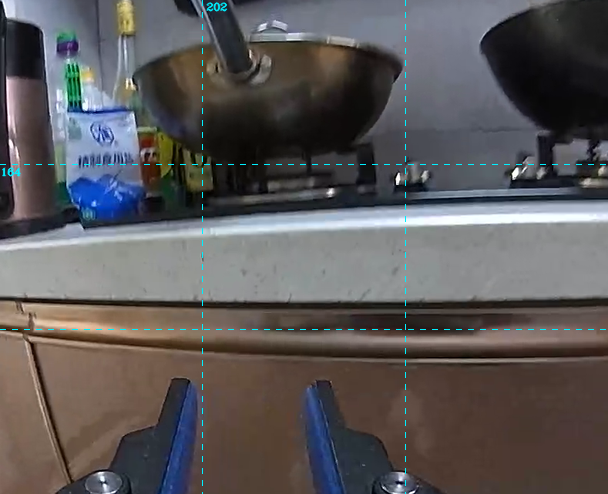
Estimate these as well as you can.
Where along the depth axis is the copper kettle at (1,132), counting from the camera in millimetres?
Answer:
395 millimeters
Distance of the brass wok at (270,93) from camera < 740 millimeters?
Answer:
yes
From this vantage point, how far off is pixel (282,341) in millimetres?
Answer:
285 millimeters
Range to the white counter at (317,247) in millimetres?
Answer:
263 millimeters
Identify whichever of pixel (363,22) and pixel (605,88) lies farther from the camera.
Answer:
pixel (363,22)
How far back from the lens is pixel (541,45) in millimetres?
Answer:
389 millimeters
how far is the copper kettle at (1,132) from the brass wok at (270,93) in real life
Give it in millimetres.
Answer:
276 millimeters
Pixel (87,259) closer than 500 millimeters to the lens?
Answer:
yes
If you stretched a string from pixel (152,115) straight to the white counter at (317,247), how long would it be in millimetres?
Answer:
372 millimeters
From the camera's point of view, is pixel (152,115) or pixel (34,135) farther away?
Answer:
pixel (152,115)
